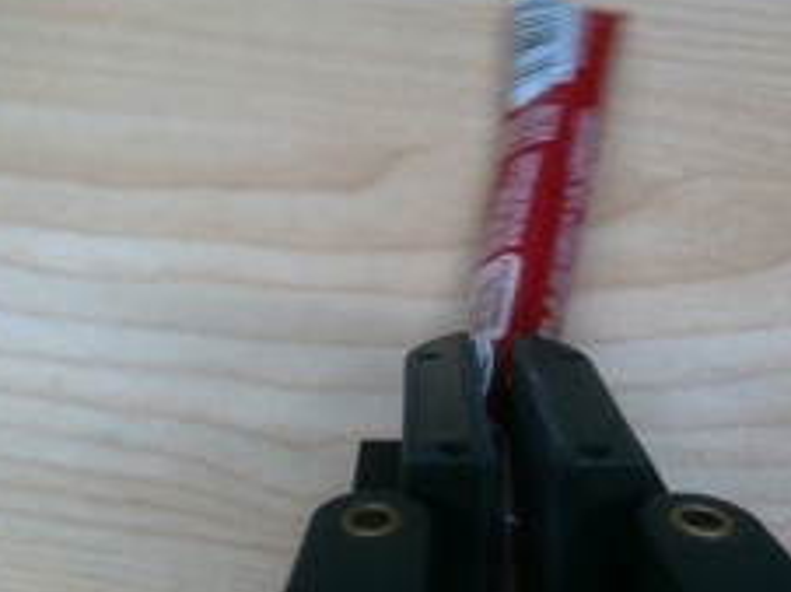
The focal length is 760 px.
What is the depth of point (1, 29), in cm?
16.6
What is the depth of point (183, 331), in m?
0.132
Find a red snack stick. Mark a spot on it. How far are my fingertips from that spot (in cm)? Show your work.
Where the fingertips would meet: at (475, 411), depth ≈ 11.2 cm
Red snack stick: at (561, 29), depth ≈ 16.2 cm
Ahead = object depth − fingertip depth = 16.2 − 11.2 = 5.0 cm
Right of the fingertips ≈ 2.2 cm
Down from the fingertips ≈ -7.8 cm
Straight-line distance = √(ahead² + right² + down²) = √(5.0² + 2.2² + (-7.8)²) = 9.5 cm
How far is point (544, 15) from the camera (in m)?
0.166
